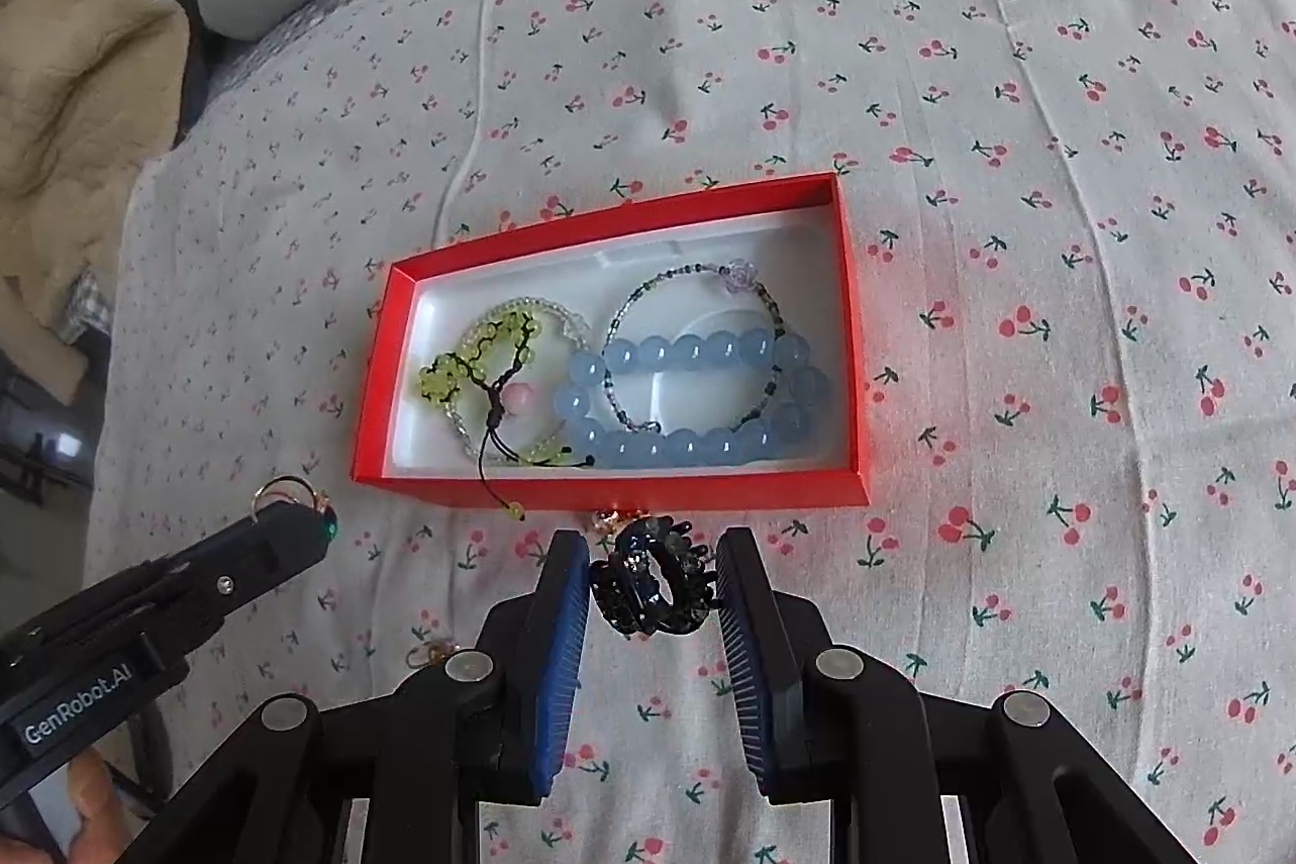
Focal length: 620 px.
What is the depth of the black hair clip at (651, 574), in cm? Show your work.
Physical span ≈ 2.3 cm
Opposite edges: (650, 517), (654, 633)
Apparent span = √((654 - 650)² + (633 - 517)²) = 116 px
Distance = focal length · physical span / apparent span = 620 · 2.3 / 116 = 12.3 cm
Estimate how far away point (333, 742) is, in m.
0.065
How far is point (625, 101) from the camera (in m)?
0.290
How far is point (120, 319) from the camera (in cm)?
52.4
